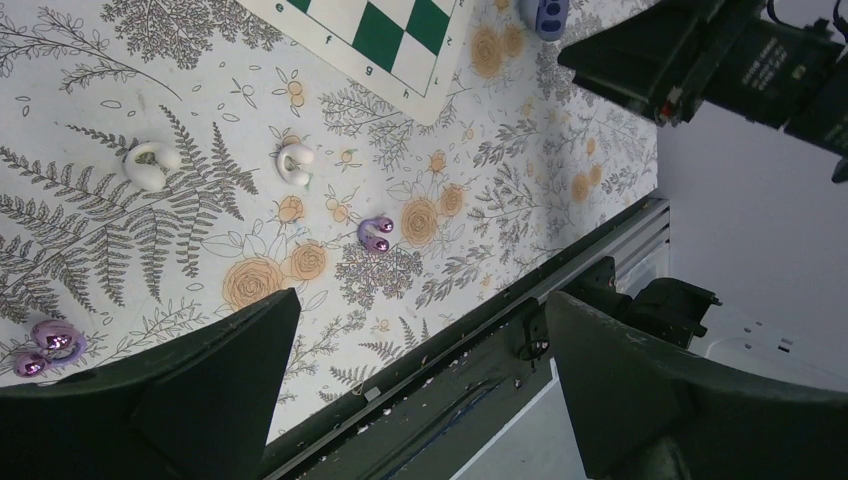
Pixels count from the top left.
| camera depth of the white earbud at pixel (145, 174) (inches) | 8.9 |
| measured fingertip distance to the purple earbud at pixel (57, 337) (inches) | 7.5 |
| the white earbud at pixel (145, 174) lateral displacement (inches; positive means right) | -5.8 |
